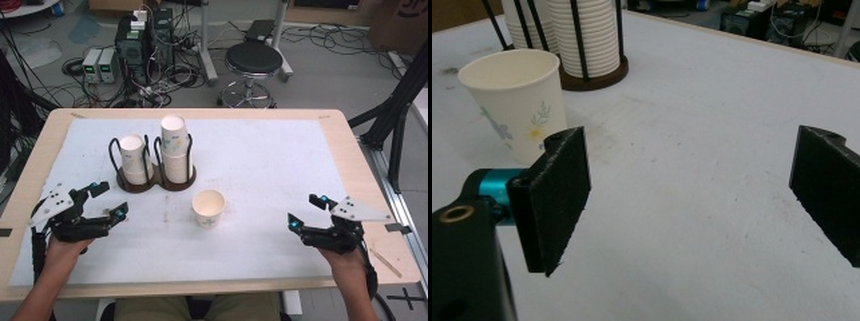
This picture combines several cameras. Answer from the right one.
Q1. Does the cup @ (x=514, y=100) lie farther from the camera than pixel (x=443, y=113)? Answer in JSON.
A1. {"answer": false}

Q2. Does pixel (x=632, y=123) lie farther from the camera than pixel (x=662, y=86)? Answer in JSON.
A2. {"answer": false}

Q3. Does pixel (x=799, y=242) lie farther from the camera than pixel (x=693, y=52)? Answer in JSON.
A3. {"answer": false}

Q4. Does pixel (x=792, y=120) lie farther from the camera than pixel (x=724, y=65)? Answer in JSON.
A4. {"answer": false}

